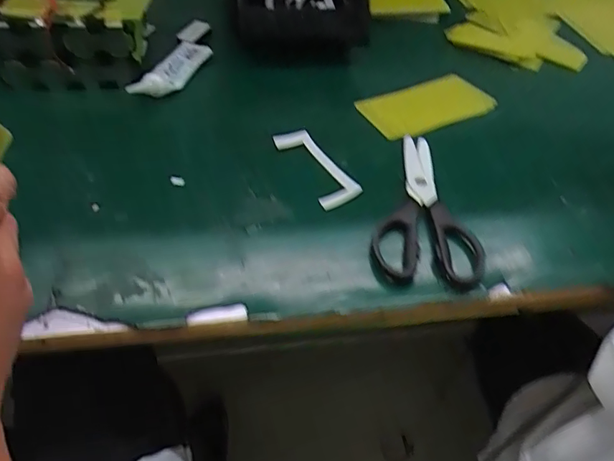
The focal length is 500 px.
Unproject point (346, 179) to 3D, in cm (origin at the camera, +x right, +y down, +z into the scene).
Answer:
(3.6, -4.7, 45.9)

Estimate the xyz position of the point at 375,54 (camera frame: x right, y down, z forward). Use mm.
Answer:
(92, -236, 674)

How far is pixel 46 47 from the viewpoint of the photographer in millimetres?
464

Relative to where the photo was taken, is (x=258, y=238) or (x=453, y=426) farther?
(x=453, y=426)

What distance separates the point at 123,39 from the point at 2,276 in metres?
0.306

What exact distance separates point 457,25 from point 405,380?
585 millimetres

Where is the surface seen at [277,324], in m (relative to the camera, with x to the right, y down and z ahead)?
(-0.021, 0.067, 0.355)

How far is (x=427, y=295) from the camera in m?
0.378

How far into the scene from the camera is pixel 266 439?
93.9 centimetres

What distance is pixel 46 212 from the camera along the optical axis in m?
0.386

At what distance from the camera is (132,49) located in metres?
0.471

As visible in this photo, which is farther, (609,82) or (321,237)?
(609,82)

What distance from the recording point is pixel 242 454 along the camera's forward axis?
37.21 inches

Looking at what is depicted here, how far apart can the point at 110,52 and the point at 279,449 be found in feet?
2.488

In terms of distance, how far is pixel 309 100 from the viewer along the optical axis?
716 millimetres

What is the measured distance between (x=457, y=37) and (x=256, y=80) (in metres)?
0.280

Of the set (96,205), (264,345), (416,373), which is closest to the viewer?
(264,345)

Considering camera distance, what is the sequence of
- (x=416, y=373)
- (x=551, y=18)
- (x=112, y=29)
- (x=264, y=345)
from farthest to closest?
(x=416, y=373), (x=551, y=18), (x=112, y=29), (x=264, y=345)

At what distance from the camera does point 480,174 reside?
0.474 m

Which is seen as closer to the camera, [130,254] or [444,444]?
[130,254]

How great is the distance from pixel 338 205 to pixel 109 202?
0.638 feet

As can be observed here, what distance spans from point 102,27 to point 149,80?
6.0cm

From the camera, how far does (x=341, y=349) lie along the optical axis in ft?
2.867
